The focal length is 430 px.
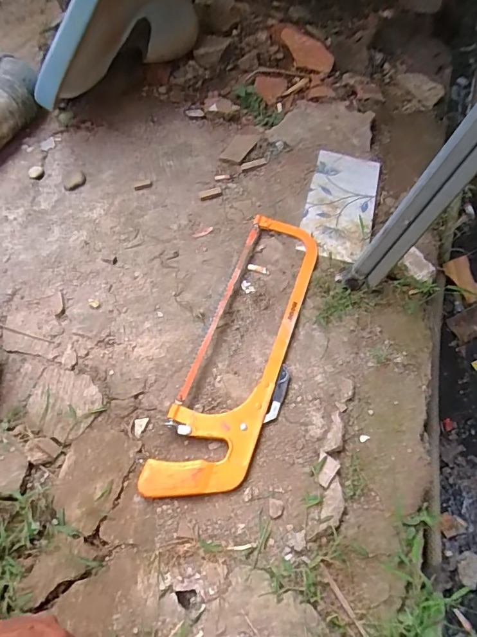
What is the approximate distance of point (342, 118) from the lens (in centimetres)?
85.2

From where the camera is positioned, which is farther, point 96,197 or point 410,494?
point 96,197

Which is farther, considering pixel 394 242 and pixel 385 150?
pixel 385 150

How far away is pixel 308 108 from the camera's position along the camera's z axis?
85.8 cm

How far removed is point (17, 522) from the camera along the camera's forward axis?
512mm

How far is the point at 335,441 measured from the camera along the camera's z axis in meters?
0.523

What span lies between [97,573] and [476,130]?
2.021ft

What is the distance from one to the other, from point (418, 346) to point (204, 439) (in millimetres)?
326

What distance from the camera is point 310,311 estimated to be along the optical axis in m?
0.632

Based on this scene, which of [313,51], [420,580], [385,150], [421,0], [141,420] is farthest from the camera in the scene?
[421,0]

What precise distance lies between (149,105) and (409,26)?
71.4 cm

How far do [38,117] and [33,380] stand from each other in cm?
59.1

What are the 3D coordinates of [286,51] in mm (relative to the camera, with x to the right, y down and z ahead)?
(107, -596, 956)

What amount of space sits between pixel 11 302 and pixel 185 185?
0.359 metres

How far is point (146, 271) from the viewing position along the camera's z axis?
681 millimetres

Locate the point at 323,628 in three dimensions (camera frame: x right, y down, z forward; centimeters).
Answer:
(8.4, 30.8, 42.6)

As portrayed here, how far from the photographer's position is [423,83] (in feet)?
3.065

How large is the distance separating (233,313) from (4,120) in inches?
23.80

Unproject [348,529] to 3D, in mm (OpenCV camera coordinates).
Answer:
(123, 236, 479)

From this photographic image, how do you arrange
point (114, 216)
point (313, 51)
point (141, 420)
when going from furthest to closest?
1. point (313, 51)
2. point (114, 216)
3. point (141, 420)

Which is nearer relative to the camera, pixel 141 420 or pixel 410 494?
pixel 410 494

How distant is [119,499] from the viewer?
50.5cm

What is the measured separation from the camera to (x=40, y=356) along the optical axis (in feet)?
2.023
